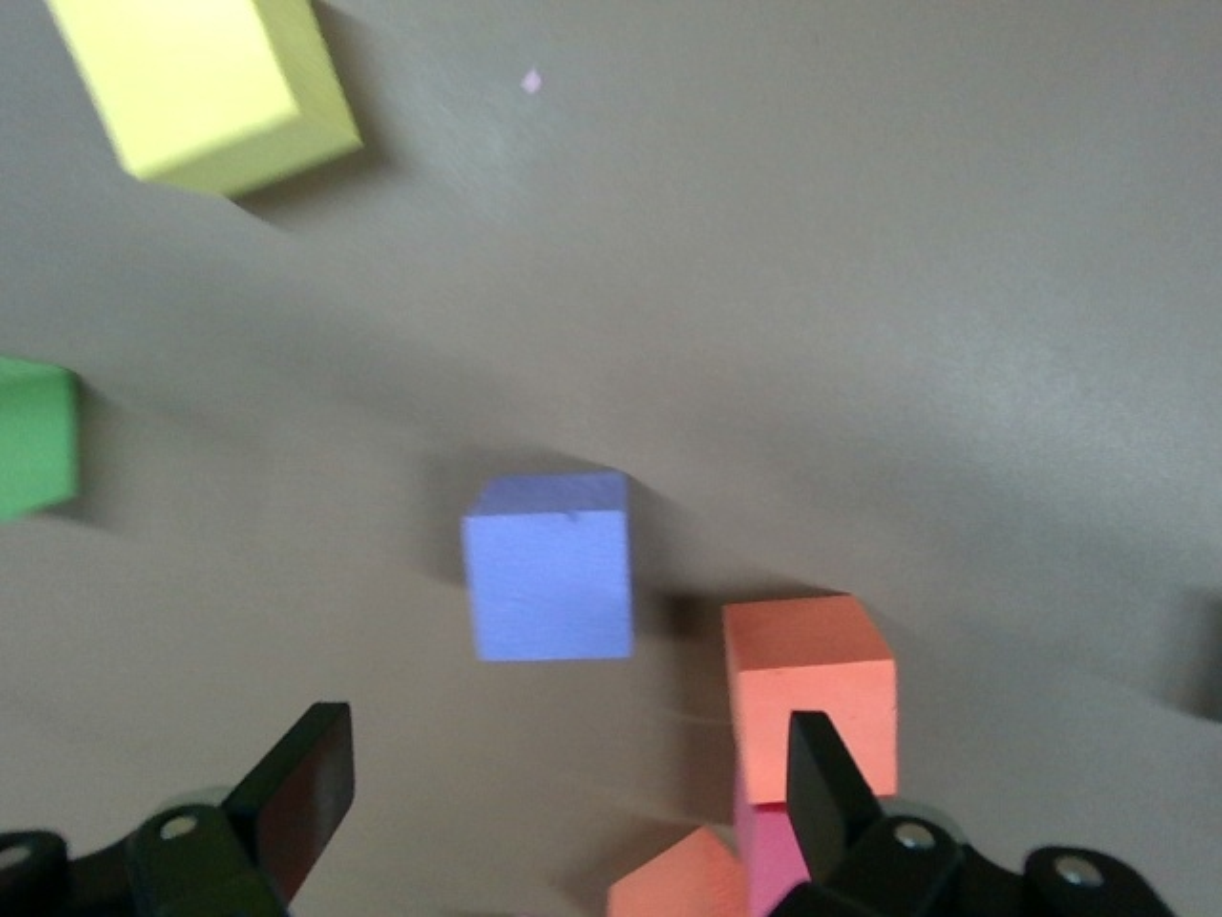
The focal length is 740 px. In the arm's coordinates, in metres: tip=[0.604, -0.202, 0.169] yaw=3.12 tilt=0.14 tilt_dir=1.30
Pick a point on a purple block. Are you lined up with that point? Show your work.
Purple block: pixel (550, 566)
Where the gripper would land: (599, 565)
Offset right in the picture ~ -0.018 m
Offset up in the picture ~ 0.001 m
Picture right, in the arm's axes = (cos(yaw), sin(yaw)) = (cos(3.12), sin(3.12)) = (-1.000, 0.022)
Picture up, in the arm's axes = (-sin(yaw), cos(yaw)) = (-0.022, -1.000)
Move = offset right * picture right + offset up * picture up = -0.018 * (-1.000, 0.022) + 0.001 * (-0.022, -1.000) = (0.018, -0.001) m
New position = tip + move = (0.604, -0.202) + (0.018, -0.001) = (0.622, -0.203) m
Length of the move = sqrt(0.018**2 + (-0.001)**2) = 0.018 m
Lined up (within 0.02 m)? 0.018 < 0.02, so yes
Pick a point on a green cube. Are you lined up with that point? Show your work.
Green cube: pixel (29, 440)
Where the gripper would land: (599, 565)
Offset right in the picture ~ -0.243 m
Offset up in the picture ~ 0.044 m
Picture right, in the arm's axes = (cos(yaw), sin(yaw)) = (cos(3.12), sin(3.12)) = (-1.000, 0.022)
Picture up, in the arm's axes = (-sin(yaw), cos(yaw)) = (-0.022, -1.000)
Move = offset right * picture right + offset up * picture up = -0.243 * (-1.000, 0.022) + 0.044 * (-0.022, -1.000) = (0.242, -0.049) m
New position = tip + move = (0.604, -0.202) + (0.242, -0.049) = (0.846, -0.251) m
Length of the move = sqrt(0.242**2 + (-0.049)**2) = 0.247 m
Lined up (within 0.02 m)? 0.247 >= 0.02, so no
